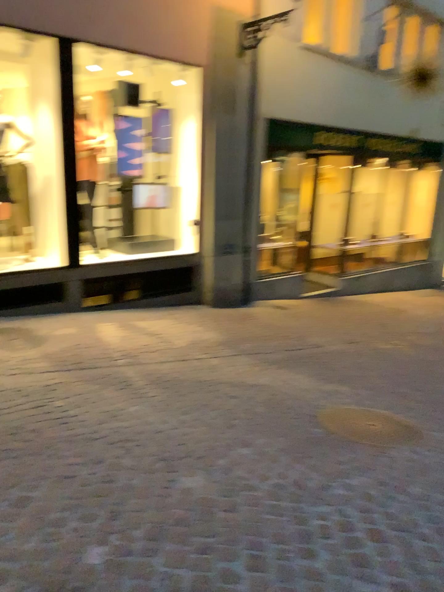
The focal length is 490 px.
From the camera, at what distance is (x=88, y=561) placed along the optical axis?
5.74ft

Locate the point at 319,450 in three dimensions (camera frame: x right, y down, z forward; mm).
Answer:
(565, 931, 2826)

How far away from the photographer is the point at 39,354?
4.14 m

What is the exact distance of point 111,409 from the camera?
315 centimetres

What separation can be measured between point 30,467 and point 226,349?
9.04 feet

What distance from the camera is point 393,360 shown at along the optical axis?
4.94 m

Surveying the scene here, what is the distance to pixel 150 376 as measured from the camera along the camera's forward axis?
3867 mm

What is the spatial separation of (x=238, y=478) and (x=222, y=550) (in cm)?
55

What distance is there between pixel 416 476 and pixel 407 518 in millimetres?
447

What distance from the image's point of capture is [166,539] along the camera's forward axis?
6.30ft

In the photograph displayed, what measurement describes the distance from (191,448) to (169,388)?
3.23 feet

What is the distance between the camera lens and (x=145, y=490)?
7.38ft

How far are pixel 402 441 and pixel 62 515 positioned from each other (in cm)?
207

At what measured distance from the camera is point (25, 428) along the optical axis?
9.06 feet

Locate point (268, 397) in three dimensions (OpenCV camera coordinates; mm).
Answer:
(353, 810, 3668)

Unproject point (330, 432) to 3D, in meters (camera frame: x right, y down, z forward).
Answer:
(0.69, 0.91, 3.11)

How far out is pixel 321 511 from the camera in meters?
2.20
